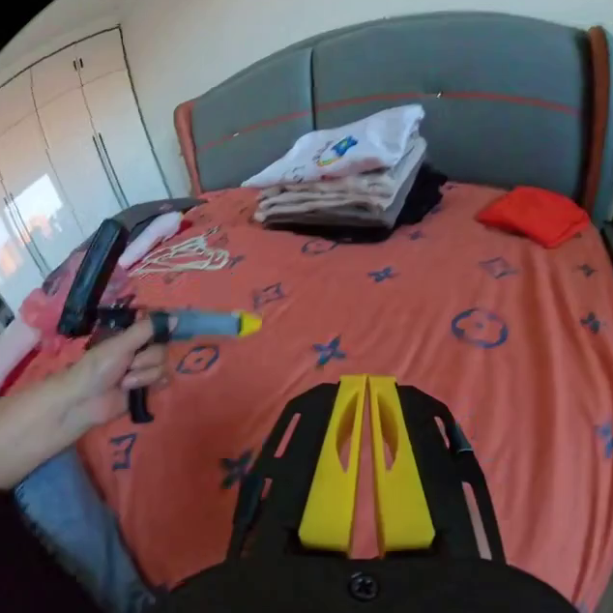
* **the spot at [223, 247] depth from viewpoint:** 654mm.
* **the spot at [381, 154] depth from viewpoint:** 450mm.
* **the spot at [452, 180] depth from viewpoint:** 709mm.
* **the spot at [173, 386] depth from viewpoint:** 321mm.
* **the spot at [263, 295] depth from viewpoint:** 432mm.
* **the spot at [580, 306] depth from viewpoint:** 243mm.
